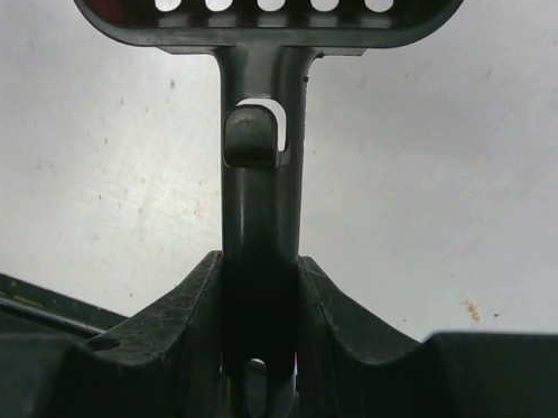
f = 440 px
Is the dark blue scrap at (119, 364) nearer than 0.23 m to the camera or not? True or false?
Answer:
Can't see any dark blue scrap.
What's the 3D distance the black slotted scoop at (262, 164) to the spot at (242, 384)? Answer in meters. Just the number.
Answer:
0.066
